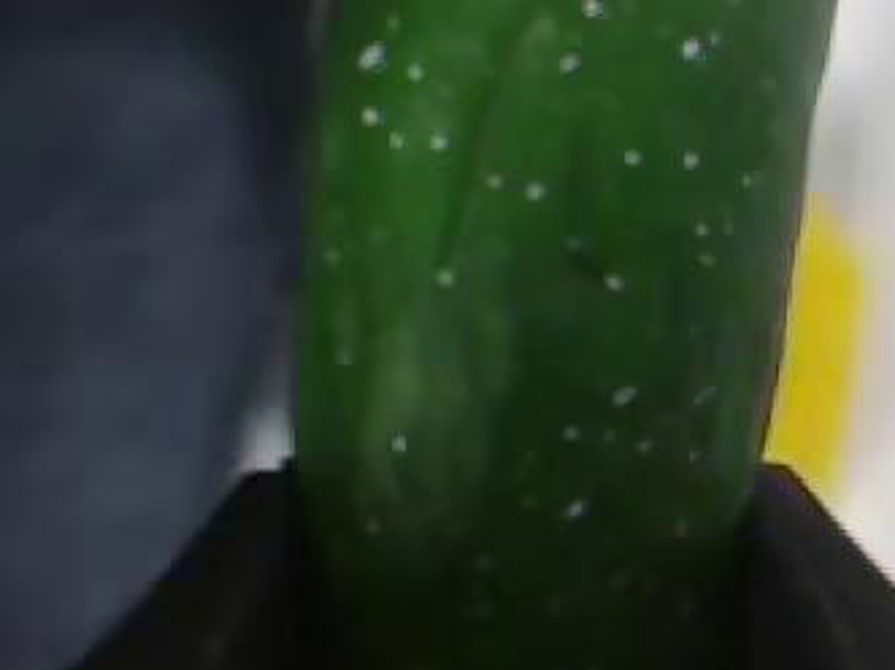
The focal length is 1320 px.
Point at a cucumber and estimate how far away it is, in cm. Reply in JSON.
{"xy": [571, 293], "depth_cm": 9.6}
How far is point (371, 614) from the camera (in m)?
0.102
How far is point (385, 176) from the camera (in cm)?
9.9
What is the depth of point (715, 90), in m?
0.096
